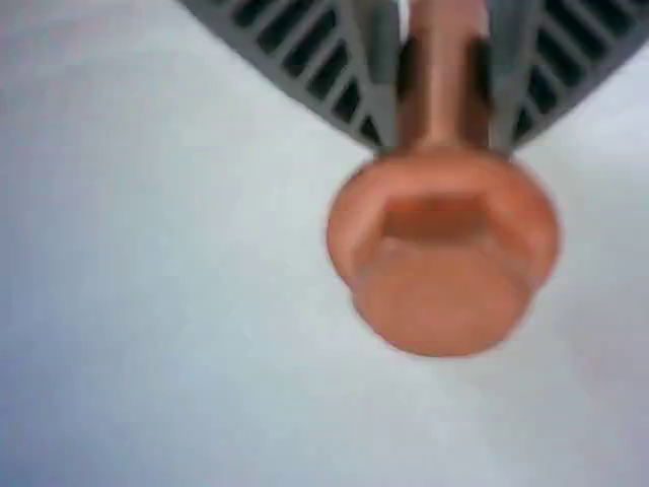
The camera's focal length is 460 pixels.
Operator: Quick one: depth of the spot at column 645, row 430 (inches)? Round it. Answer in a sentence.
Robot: From the viewpoint of this photo, the spot at column 645, row 430 is 9 in away.
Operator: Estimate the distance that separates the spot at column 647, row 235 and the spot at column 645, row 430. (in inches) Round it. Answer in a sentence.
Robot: The vector from the spot at column 647, row 235 to the spot at column 645, row 430 has a length of 6 in.
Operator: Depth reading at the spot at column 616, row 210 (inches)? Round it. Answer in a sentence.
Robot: Relative to the camera, the spot at column 616, row 210 sits at a depth of 5 in.
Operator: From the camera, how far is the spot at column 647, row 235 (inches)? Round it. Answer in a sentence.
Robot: From the lens, the spot at column 647, row 235 is about 5 in away.
